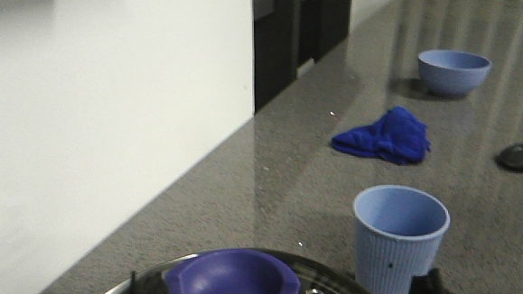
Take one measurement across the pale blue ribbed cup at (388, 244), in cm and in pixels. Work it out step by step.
Real span: about 7.0 cm
Edge pixels: (356, 231), (431, 263)
Span in pixels = sqrt((431 - 356)^2 + (263 - 231)^2) = 82 px
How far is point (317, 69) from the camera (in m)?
1.119
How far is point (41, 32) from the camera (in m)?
0.385
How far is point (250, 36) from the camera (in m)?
0.778
